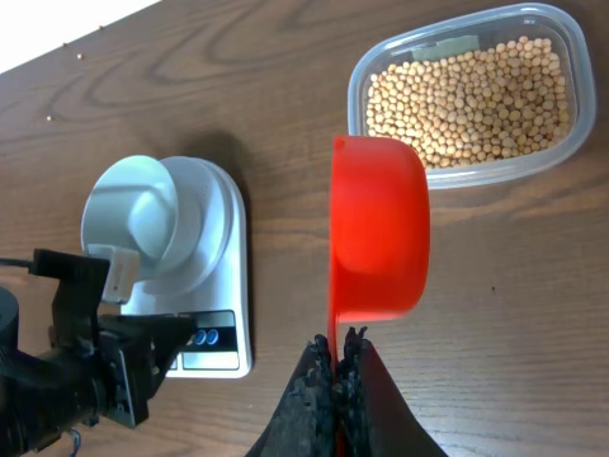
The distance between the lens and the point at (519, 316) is 30.0 cm.
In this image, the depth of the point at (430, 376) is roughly 32.1 cm.
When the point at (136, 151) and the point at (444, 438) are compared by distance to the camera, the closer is the point at (444, 438).
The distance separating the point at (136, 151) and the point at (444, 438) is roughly 45.3 cm.
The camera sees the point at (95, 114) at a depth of 56.1 cm.
